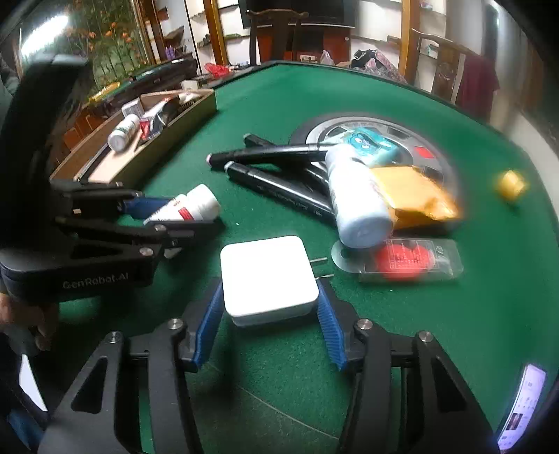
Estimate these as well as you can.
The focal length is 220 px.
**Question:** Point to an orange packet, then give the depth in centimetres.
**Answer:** (412, 192), 14 centimeters

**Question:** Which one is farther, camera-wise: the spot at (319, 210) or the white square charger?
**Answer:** the spot at (319, 210)

